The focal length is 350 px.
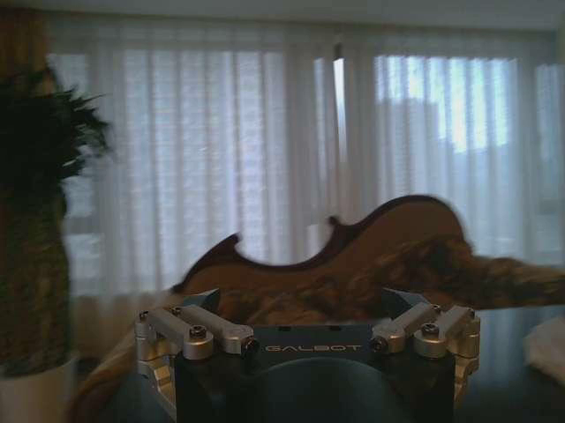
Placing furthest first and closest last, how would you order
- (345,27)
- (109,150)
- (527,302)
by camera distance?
(345,27), (109,150), (527,302)

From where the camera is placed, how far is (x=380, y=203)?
101.22 inches

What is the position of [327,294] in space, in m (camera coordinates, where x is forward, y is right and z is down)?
(1.698, 0.213, 0.384)

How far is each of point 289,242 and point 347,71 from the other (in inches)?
52.78

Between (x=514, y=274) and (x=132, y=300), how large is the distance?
2236 mm

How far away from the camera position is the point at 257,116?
2.451 metres

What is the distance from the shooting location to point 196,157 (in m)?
2.394

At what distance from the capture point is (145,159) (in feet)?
7.712

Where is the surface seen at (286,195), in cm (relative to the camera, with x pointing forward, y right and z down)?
(248.8, 2.1, -15.1)

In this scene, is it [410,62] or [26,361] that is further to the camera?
[410,62]

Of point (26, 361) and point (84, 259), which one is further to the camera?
point (84, 259)

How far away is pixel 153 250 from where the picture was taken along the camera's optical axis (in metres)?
2.364

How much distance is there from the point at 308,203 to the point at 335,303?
97.3cm

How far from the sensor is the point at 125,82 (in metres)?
2.330

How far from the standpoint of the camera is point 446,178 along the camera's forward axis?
105.47 inches

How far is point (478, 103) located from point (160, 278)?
273.8 cm

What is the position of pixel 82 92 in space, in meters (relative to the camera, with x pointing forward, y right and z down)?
(2.255, -1.313, -0.808)

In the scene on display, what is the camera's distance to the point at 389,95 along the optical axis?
262.3cm

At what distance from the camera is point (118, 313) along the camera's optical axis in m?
2.351

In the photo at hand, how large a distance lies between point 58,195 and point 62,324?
62.7 cm

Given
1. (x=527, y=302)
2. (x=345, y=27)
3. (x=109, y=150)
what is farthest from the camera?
(x=345, y=27)

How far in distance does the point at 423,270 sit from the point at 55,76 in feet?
6.598

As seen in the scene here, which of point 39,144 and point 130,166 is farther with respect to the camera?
point 130,166
